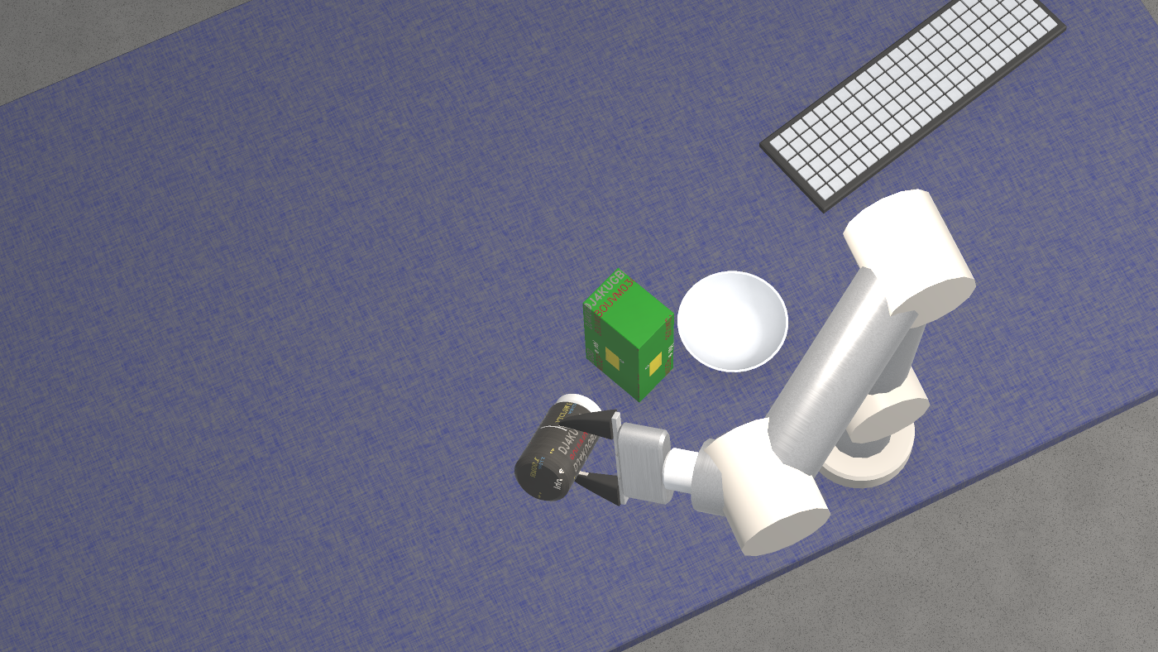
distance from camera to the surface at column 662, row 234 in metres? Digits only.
3.26
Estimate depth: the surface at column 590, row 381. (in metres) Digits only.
3.18
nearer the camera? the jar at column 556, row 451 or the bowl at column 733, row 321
jar
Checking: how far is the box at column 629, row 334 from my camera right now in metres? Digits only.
3.02
